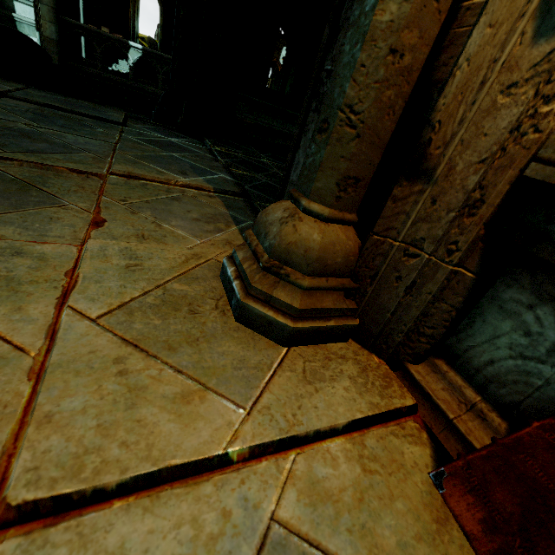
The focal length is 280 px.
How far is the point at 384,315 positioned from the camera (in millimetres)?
944

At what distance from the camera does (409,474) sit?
0.70 meters

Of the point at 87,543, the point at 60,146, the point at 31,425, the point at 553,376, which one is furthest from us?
the point at 60,146

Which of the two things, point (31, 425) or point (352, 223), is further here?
point (352, 223)

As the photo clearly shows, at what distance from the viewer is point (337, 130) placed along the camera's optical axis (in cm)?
75

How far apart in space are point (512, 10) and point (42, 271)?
1.40 metres

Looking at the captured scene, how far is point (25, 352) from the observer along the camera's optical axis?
672mm

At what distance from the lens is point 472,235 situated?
75 cm

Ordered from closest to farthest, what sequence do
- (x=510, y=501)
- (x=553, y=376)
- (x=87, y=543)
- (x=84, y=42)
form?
(x=87, y=543) → (x=510, y=501) → (x=553, y=376) → (x=84, y=42)

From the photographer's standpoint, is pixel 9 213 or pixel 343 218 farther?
pixel 9 213

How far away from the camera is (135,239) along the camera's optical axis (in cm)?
124

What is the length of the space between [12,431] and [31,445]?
0.08 m

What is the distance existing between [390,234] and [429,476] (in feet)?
2.10

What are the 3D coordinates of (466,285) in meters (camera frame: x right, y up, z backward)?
(0.55, -0.02, -0.81)

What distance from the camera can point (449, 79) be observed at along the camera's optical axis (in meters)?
0.64

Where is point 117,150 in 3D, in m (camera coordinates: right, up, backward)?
(-1.26, 1.00, -2.18)

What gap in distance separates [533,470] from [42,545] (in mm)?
950

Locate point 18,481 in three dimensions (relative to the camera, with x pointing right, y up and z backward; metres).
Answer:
(-0.42, -0.33, -0.45)

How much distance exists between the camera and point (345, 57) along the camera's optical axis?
72 centimetres

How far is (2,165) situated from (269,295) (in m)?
1.76

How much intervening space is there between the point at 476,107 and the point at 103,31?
13793 millimetres

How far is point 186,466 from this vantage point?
1.80ft

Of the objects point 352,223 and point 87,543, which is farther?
point 352,223
